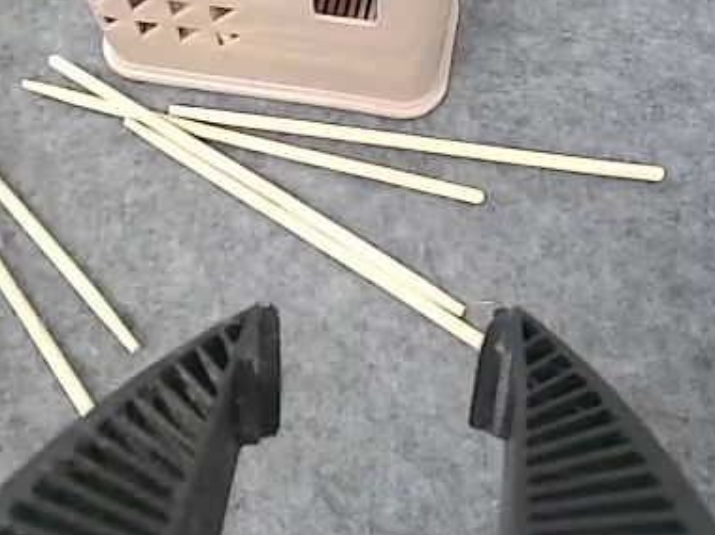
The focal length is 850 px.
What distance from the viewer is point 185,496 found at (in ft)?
0.305

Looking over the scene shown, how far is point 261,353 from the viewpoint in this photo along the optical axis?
124 millimetres

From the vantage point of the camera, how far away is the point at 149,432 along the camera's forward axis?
104 mm

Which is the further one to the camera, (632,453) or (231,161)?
(231,161)

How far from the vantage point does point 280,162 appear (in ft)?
1.091

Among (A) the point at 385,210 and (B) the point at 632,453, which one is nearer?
(B) the point at 632,453

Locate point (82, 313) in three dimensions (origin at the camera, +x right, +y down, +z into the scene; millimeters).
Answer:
(-99, 17, 309)

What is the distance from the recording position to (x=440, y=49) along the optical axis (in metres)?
0.317

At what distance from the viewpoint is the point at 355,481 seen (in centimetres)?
28.8

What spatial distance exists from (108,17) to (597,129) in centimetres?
19.6

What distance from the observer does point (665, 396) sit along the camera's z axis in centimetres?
29.8

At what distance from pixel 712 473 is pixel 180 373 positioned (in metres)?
0.230

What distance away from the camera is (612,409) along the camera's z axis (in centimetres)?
11.0

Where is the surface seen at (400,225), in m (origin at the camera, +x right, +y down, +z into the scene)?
(0.016, -0.016, 0.322)

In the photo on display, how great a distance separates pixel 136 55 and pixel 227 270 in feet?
0.318

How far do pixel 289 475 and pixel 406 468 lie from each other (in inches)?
1.53

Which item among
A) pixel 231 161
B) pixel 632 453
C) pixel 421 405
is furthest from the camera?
pixel 231 161

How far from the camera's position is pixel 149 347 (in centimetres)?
30.5

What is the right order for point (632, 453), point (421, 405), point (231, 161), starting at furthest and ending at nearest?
point (231, 161) → point (421, 405) → point (632, 453)

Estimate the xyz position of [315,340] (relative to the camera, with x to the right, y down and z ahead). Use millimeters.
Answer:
(-15, 26, 305)

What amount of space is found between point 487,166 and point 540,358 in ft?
0.698

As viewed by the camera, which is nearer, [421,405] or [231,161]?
[421,405]

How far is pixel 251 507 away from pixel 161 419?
0.190m
